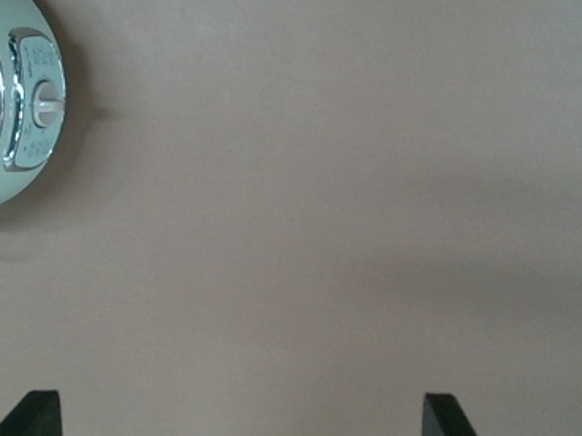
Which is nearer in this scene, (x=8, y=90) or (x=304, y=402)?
(x=8, y=90)

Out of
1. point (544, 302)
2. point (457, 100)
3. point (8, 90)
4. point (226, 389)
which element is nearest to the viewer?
point (8, 90)

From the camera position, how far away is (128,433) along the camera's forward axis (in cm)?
67.1

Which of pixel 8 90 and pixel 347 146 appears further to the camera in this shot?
pixel 347 146

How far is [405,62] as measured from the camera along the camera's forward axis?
1.872ft

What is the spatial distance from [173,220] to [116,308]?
115 millimetres

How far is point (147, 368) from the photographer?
0.653 m

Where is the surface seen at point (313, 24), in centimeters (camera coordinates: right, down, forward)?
(2.1, -18.2, 56.8)

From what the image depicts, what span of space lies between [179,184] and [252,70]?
0.133m

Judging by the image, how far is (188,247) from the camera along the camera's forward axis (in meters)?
0.622

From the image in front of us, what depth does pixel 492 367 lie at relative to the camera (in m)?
0.631

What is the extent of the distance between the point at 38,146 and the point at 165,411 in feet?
1.032

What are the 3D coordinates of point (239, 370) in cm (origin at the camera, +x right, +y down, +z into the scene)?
(-5.4, 15.9, 64.7)

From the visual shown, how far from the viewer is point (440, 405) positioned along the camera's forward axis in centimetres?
14.5

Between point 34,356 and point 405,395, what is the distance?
39.7cm

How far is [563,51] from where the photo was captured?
0.561 m

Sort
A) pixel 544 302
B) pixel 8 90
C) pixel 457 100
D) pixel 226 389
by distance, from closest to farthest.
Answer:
pixel 8 90 < pixel 457 100 < pixel 544 302 < pixel 226 389

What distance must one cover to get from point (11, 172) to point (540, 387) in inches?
21.57

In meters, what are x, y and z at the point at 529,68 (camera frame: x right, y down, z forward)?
(0.221, -0.139, 0.566)

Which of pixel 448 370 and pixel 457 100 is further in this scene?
pixel 448 370

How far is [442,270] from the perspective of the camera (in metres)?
0.612

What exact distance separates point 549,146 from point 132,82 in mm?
404

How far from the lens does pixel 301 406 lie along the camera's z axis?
652mm
